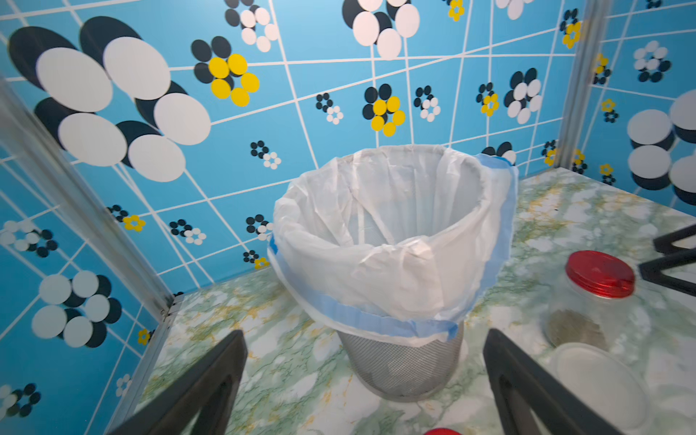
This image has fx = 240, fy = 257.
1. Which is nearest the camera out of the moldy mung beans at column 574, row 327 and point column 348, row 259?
Point column 348, row 259.
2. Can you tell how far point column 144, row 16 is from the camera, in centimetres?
40.4cm.
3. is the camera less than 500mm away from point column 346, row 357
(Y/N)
Y.
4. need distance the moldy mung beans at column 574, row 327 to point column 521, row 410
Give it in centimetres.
35.4cm.
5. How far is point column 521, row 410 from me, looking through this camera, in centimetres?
7.9cm.
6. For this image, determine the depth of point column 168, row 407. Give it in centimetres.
6.1cm.
